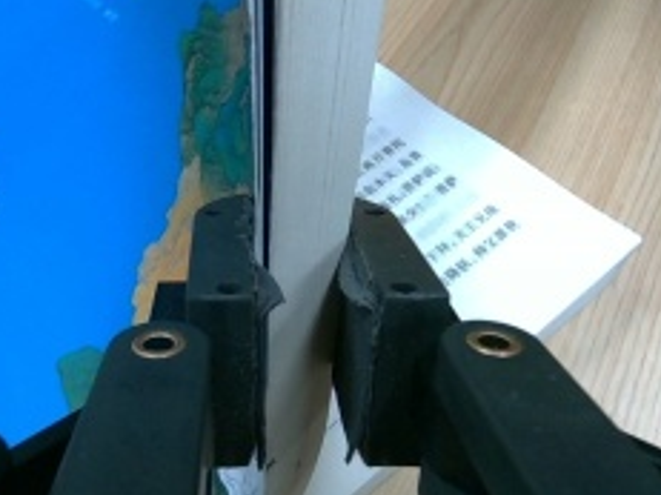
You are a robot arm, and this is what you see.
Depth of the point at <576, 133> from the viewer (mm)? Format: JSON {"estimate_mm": 207}
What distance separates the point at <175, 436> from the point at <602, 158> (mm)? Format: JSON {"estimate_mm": 177}
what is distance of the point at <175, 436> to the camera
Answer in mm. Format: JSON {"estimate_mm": 59}
